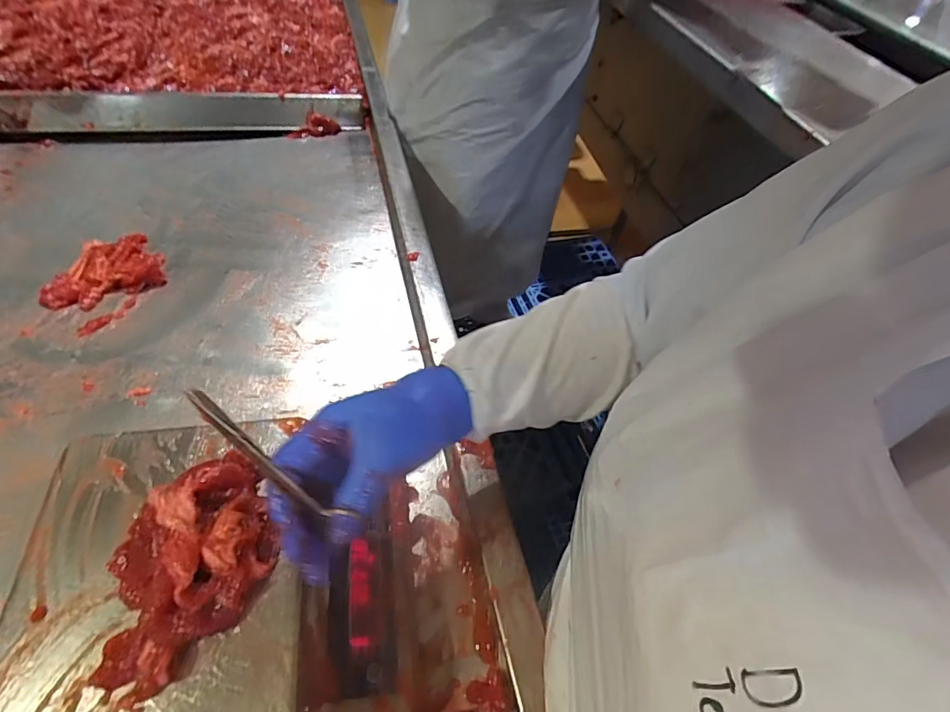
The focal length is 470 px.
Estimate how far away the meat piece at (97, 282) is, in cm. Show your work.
Edges: (47, 309), (144, 235)
Physical size ≈ 16.4 cm
Size in pixels = √((144 - 47)² + (309 - 235)²) = 122 px
Distance = focal length · physical size / size in pixels = 470 · 16.4 / 122 = 63.2 cm
